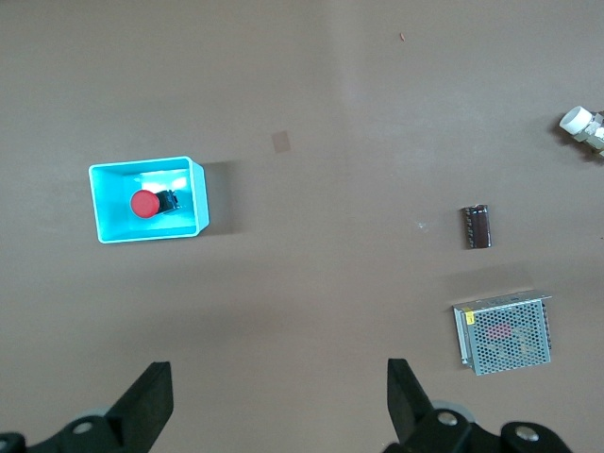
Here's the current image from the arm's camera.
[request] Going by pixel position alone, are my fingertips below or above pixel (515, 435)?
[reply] Above
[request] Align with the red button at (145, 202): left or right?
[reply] Left
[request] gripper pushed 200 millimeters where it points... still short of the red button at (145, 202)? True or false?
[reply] True
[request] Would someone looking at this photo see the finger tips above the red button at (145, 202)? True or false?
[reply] False
